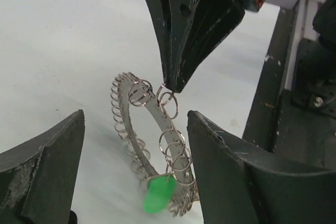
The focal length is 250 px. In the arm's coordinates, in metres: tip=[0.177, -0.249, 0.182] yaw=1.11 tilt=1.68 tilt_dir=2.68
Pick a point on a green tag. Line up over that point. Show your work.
Green tag: pixel (158, 196)
Where the gripper would land: (129, 218)
Offset right in the picture ~ 0.025 m
Offset up in the picture ~ -0.002 m
Picture right, in the arm's axes = (cos(yaw), sin(yaw)) = (cos(1.11), sin(1.11)) = (0.445, 0.896)
Picture up, in the arm's axes = (-sin(yaw), cos(yaw)) = (-0.896, 0.445)
Move = offset right * picture right + offset up * picture up = 0.025 * (0.445, 0.896) + (-0.002) * (-0.896, 0.445) = (0.013, 0.022) m
Target = tip + move = (0.177, -0.249) + (0.013, 0.022) = (0.190, -0.227) m
Length of the move = sqrt(0.013**2 + 0.022**2) = 0.026 m
Lined up already (within 0.02 m)? 0.026 >= 0.02, so no
